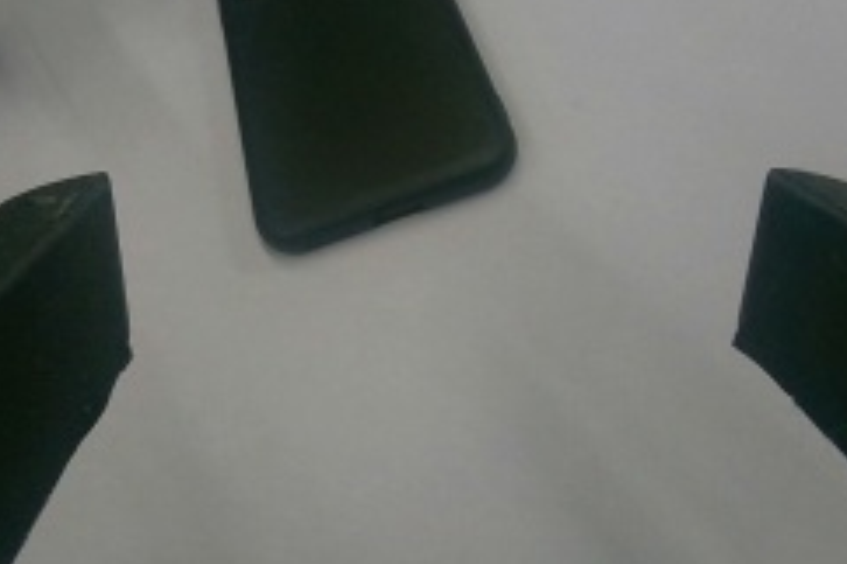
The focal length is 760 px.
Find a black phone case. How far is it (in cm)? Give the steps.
Position in the image: (372, 120)
Edge pixels: (236, 82), (451, 7)
Size in the image = sqrt((451 - 236)**2 + (82 - 7)**2) = 228 px
Actual size ~ 7.3 cm
Depth = focal length * actual size / size in the image = 760 * 7.3 / 228 = 24.3 cm
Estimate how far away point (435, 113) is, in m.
0.218
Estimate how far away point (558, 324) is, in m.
0.188
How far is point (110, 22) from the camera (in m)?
0.296
